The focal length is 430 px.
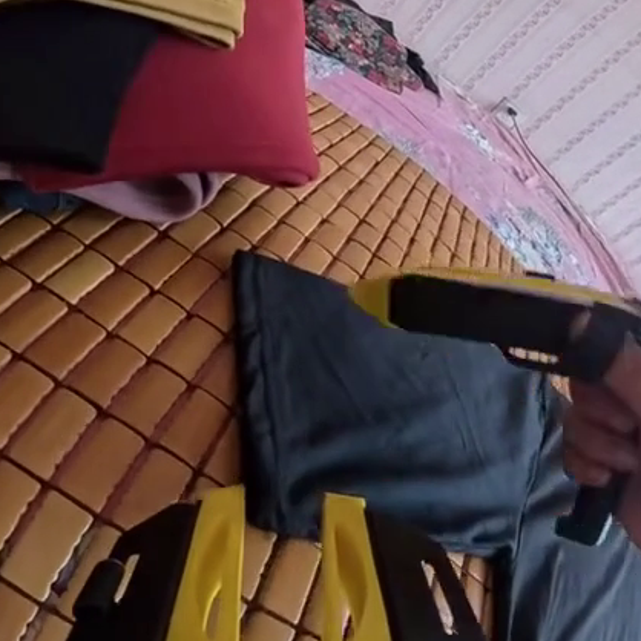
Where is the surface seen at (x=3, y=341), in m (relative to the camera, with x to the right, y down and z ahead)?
(-0.156, -0.002, 0.186)

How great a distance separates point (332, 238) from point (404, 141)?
15.72 inches

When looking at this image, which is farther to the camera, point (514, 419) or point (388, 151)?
point (388, 151)

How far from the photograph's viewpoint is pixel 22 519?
14.0 centimetres

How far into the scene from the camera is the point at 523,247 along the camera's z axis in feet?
2.470

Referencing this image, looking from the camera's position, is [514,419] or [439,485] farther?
[514,419]

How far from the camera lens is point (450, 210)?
0.603 meters

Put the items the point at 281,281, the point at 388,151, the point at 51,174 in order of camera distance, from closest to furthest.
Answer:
the point at 51,174 → the point at 281,281 → the point at 388,151

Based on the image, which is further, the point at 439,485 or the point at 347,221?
the point at 347,221

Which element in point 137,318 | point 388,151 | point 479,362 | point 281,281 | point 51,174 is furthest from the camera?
point 388,151

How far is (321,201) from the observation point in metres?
0.419

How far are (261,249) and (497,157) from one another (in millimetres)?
970

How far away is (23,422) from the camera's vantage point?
0.547 feet

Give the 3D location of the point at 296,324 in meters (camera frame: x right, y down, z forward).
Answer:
(-0.016, 0.002, 0.294)

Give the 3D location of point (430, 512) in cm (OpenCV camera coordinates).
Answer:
(7.5, 12.2, 26.2)

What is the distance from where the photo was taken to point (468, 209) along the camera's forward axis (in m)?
0.655

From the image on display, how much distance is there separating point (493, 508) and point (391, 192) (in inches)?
14.68

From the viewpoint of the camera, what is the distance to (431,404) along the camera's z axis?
1.066 feet

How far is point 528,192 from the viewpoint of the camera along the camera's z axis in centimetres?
105.9

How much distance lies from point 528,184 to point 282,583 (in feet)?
3.980

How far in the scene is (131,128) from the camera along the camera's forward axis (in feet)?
0.637

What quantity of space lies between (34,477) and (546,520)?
1.301 ft

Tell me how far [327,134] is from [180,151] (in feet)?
1.194
